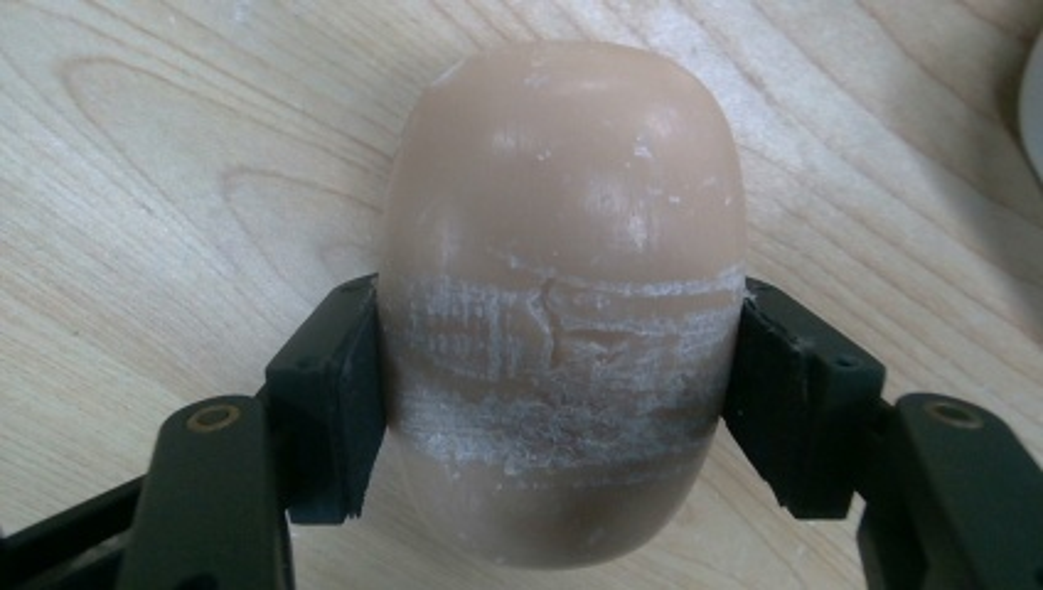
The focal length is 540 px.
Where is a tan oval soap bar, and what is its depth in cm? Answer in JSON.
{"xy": [559, 296], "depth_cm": 6.8}
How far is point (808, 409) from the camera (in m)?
0.069
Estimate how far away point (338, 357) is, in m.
0.067
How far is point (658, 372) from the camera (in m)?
0.074
